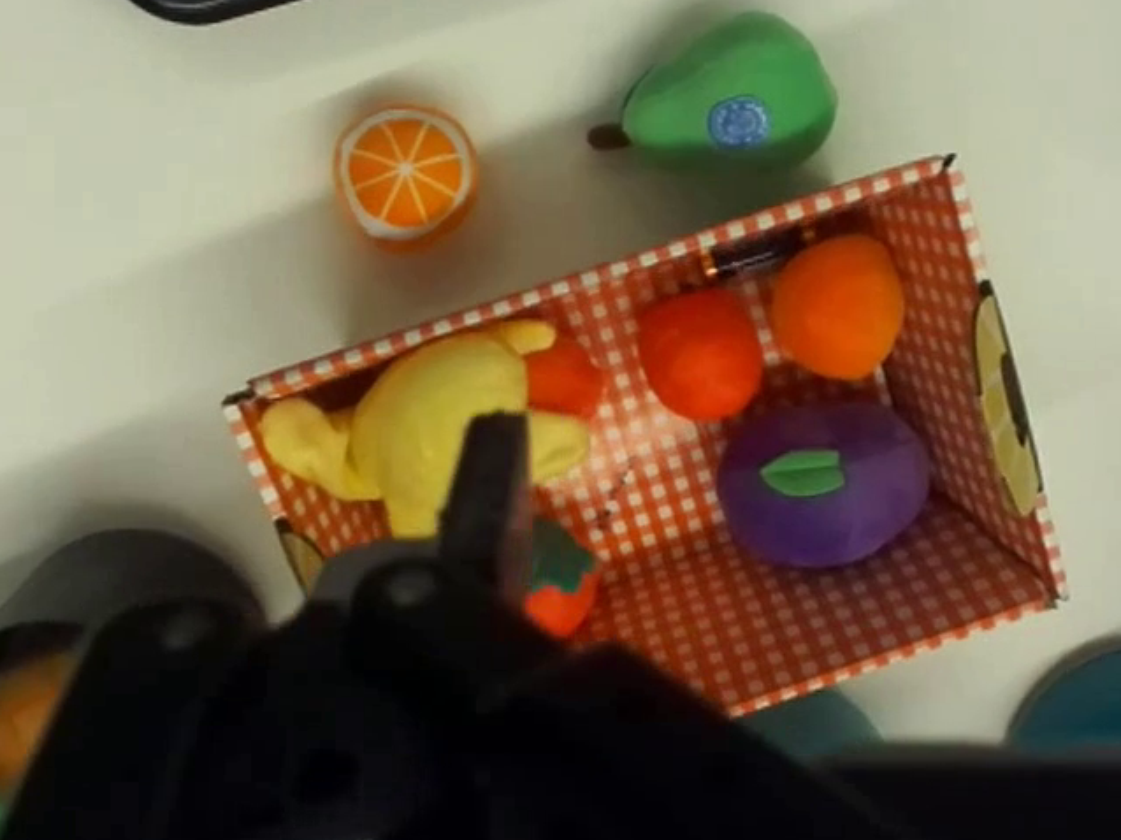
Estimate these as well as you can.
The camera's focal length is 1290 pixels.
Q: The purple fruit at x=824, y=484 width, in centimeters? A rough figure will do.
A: 8 cm.
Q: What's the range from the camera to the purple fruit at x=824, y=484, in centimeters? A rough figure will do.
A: 50 cm.
